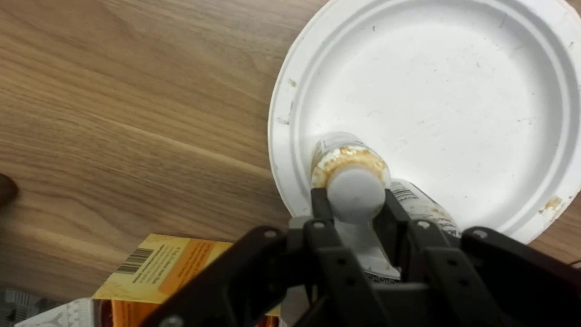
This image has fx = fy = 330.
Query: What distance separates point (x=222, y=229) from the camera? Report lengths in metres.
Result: 0.267
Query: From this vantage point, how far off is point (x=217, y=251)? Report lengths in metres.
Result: 0.252
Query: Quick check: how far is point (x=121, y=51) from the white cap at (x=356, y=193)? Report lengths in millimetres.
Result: 196
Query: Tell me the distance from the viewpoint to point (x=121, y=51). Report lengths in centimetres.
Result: 23.7
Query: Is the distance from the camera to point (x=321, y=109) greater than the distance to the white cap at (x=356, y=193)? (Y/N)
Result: Y
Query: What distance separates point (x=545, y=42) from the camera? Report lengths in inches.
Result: 8.2
